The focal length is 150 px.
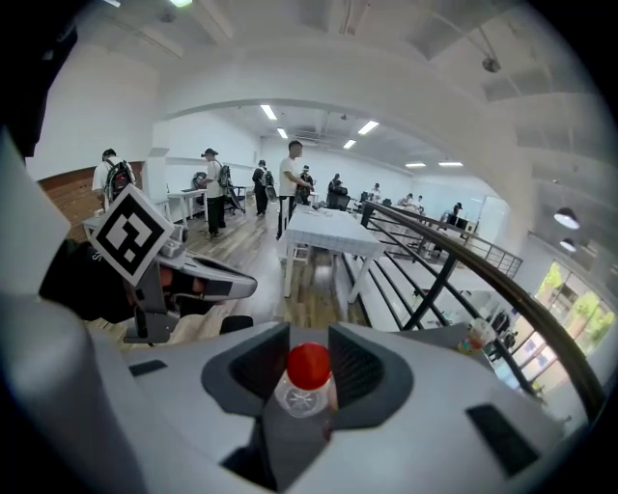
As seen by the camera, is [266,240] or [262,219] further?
[262,219]

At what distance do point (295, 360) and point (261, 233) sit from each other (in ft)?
9.83

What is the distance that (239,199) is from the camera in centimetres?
384.5

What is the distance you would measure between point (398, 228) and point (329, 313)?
2.04 meters

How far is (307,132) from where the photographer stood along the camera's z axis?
5177 millimetres

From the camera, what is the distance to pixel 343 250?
1.19 m

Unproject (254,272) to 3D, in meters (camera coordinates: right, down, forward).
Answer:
(-0.694, 0.289, 1.737)

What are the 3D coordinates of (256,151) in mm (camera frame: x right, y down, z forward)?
(-2364, -4279, 5500)

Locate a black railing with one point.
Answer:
[454, 260]

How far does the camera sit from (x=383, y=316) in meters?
1.28

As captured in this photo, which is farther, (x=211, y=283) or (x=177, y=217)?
(x=177, y=217)

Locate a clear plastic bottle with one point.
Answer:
[307,394]

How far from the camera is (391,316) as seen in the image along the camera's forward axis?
4.205 ft

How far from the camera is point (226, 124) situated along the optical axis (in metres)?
3.13

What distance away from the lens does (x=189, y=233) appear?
2328mm

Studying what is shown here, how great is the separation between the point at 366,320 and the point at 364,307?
0.475 ft

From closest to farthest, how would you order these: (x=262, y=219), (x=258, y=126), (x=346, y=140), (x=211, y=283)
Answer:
(x=211, y=283) → (x=262, y=219) → (x=258, y=126) → (x=346, y=140)

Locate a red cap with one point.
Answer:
(310, 365)

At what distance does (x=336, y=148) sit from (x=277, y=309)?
21.329 feet

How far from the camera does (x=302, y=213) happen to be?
5.376 ft
